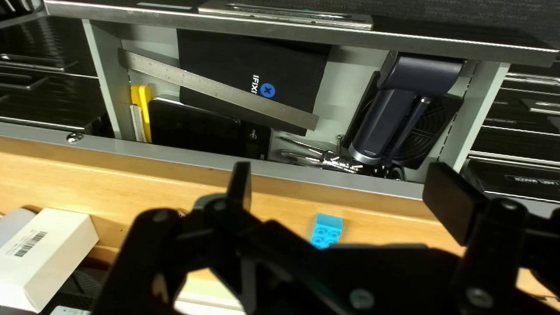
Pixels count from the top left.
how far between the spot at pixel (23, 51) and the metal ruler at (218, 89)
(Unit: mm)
Around 569 millimeters.
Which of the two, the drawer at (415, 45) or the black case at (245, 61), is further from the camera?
The black case.
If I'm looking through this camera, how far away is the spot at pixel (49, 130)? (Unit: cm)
Around 48.3 centimeters.
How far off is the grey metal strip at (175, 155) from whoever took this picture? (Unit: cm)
Around 45.4 centimeters.
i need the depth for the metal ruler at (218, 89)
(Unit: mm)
Around 459 millimeters.
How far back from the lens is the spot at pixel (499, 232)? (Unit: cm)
Around 9.3 centimeters.
